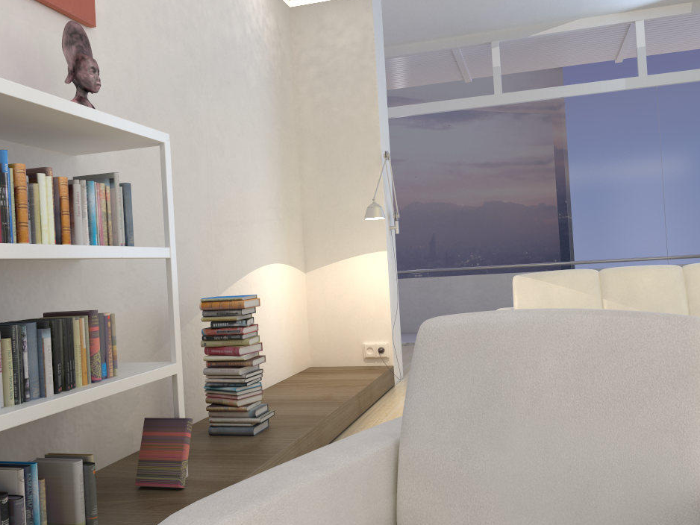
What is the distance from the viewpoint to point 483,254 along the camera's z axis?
13399 mm

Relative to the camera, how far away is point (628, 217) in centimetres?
725

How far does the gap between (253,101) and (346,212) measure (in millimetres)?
1230

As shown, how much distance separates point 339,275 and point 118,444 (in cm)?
272

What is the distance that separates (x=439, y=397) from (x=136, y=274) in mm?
2165

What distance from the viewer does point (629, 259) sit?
7251 millimetres

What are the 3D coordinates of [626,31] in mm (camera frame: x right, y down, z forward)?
(3181, -2657, 7599)

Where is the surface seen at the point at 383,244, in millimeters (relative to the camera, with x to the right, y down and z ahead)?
(274, -148, 5335)

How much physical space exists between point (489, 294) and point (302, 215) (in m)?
4.01

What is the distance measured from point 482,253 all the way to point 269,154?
9093 mm

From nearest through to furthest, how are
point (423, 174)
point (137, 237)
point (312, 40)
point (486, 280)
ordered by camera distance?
point (137, 237) → point (312, 40) → point (486, 280) → point (423, 174)

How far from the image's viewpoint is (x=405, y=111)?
7.89 m

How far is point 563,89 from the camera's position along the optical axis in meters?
7.40

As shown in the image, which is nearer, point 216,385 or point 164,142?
point 164,142

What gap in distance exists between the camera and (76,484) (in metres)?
2.15

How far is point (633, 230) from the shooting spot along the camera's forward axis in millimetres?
7237

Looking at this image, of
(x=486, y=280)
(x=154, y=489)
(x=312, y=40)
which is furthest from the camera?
(x=486, y=280)

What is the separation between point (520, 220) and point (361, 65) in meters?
9.14

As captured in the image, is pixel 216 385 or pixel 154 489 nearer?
pixel 154 489

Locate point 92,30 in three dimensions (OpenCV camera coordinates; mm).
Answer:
(-1162, -1045, 2975)

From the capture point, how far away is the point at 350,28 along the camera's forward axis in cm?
539

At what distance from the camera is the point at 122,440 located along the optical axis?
9.93 ft
